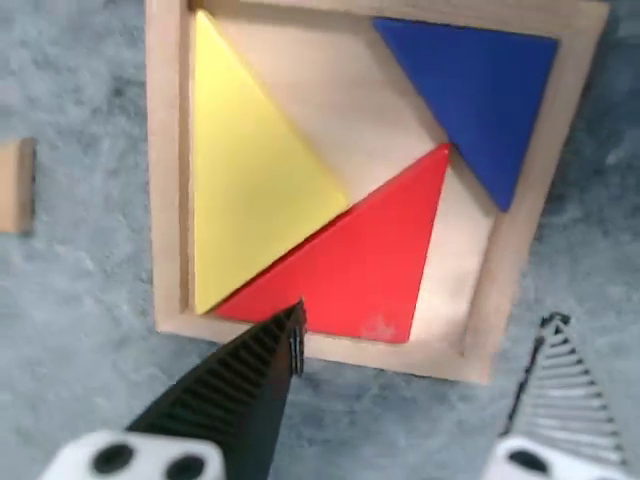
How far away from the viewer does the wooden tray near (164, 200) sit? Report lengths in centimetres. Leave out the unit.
15.0
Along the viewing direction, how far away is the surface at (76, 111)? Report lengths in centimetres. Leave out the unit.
14.9
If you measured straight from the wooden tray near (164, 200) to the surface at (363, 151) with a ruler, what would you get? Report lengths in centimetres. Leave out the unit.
6.7
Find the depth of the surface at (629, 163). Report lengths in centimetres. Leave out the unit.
13.4
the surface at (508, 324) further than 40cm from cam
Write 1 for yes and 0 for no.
0
